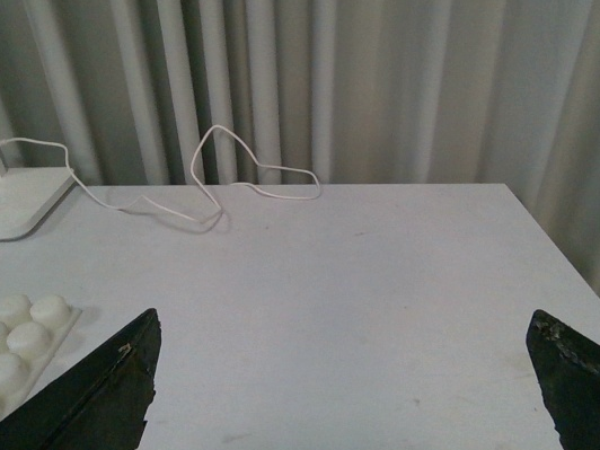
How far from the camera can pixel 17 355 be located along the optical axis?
12.60 inches

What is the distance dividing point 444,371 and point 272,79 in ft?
1.266

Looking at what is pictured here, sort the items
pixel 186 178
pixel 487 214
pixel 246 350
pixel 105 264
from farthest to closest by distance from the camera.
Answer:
pixel 186 178 > pixel 487 214 > pixel 105 264 > pixel 246 350

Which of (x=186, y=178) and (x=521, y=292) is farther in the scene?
(x=186, y=178)

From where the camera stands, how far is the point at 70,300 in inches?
15.95

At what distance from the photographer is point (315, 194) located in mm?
577

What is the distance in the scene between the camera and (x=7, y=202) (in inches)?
21.14

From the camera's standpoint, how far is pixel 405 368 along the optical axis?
1.104 ft

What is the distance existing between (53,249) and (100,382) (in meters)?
0.461

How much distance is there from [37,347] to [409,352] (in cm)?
28.2

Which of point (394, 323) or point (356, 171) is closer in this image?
point (394, 323)

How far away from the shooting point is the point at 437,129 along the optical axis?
1.953 feet

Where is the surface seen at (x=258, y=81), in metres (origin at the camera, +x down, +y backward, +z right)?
(-0.176, -0.547, -0.050)

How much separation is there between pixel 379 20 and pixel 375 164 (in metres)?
0.188

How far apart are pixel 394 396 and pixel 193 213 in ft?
1.057

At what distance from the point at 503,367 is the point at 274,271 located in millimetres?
214

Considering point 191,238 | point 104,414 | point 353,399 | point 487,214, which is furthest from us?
point 487,214

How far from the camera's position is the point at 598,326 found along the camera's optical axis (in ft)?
1.225

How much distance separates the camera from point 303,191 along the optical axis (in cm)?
58.7

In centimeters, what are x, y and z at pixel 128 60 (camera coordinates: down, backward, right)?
(-20.4, -54.9, -21.3)

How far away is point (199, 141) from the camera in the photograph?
23.28 inches

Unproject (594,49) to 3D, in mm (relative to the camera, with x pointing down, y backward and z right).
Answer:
(-210, -530, 352)

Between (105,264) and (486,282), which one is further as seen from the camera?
(105,264)
